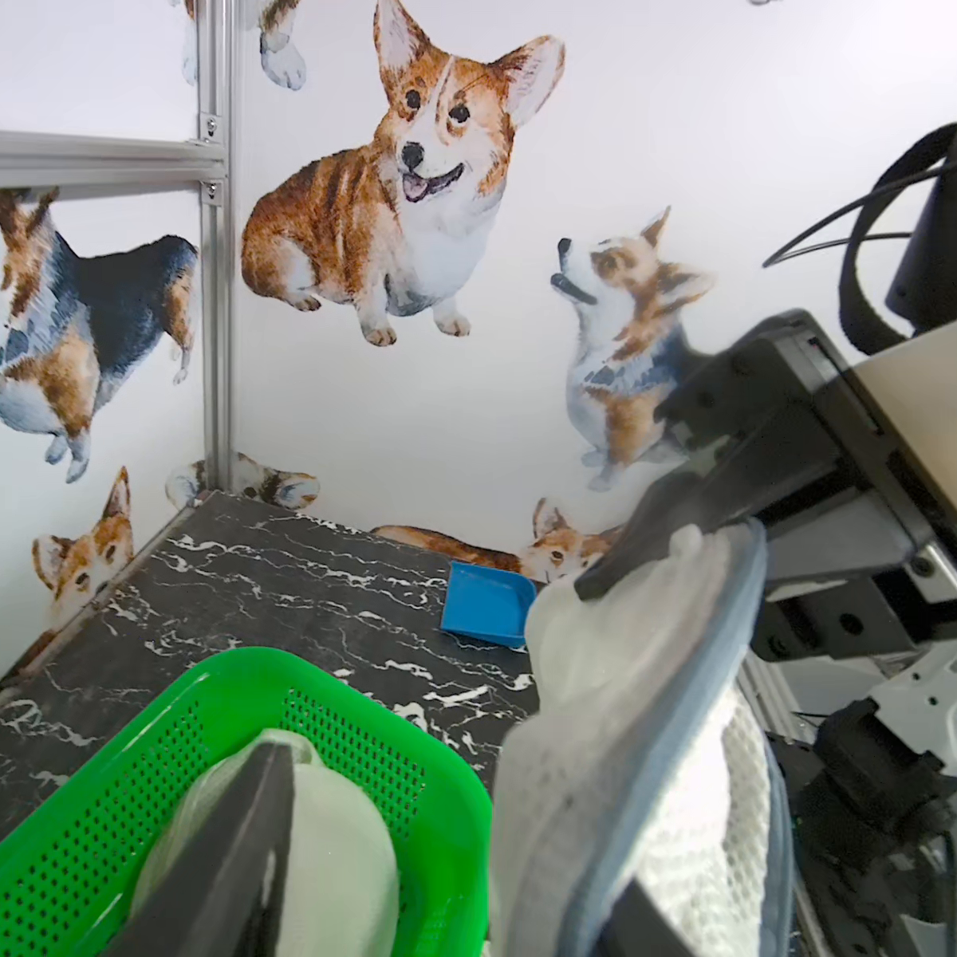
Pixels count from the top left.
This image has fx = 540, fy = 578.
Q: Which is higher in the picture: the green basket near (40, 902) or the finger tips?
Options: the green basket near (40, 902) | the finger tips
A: the finger tips
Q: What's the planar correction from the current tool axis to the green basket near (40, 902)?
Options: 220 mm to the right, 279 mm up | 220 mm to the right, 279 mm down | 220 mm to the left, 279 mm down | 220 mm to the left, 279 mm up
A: 220 mm to the left, 279 mm down
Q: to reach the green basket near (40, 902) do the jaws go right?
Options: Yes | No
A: No
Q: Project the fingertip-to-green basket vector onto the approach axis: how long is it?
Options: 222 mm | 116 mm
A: 116 mm
